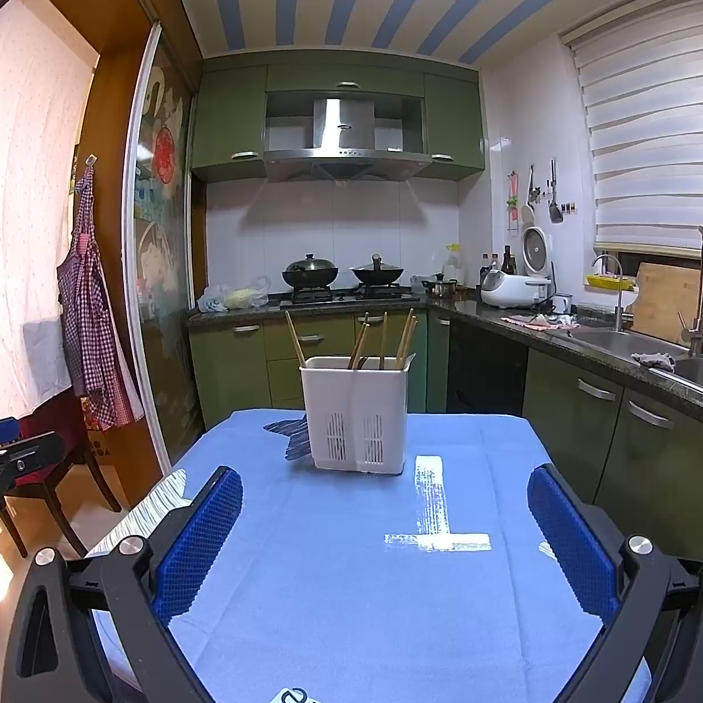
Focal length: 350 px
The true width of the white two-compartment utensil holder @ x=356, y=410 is 14.0 centimeters.
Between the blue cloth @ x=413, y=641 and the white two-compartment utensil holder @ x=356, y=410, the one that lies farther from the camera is the white two-compartment utensil holder.
